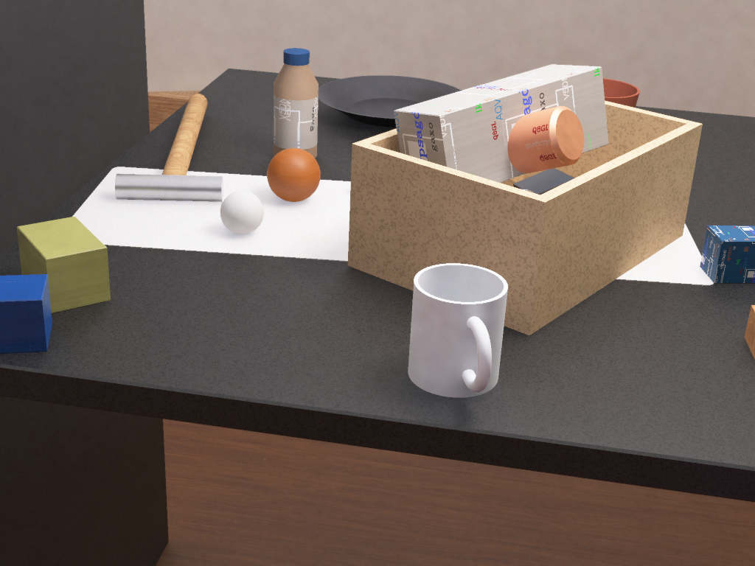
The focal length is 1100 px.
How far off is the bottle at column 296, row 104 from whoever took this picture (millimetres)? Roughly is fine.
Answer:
1264 millimeters
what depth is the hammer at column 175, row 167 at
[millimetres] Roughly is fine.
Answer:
1183 millimeters
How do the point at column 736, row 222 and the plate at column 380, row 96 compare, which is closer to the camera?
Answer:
The point at column 736, row 222
